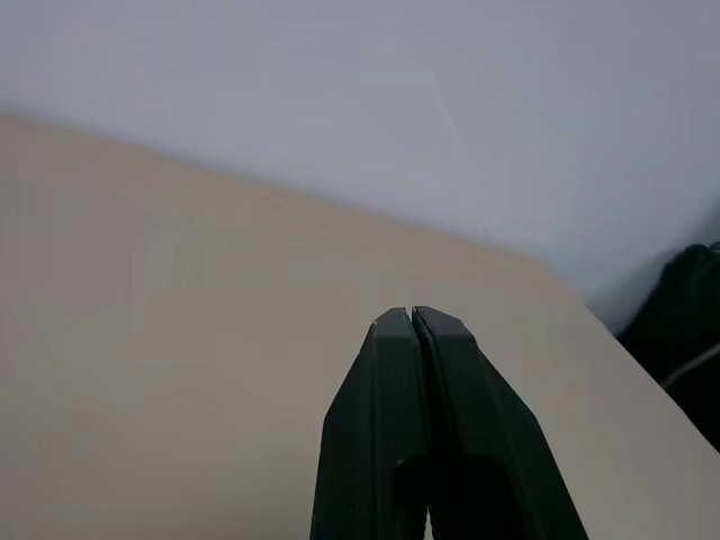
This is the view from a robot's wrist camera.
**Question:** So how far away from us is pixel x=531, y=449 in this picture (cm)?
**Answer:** about 6.3 centimeters

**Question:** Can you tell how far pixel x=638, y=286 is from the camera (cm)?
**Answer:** about 84.0 centimeters

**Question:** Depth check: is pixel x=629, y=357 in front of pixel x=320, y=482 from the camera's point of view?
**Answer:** no

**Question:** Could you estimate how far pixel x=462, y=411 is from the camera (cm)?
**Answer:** about 6.5 centimeters

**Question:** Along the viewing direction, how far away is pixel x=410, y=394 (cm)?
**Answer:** about 6.7 centimeters

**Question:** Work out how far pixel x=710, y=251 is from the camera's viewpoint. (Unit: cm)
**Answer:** about 75.4 centimeters

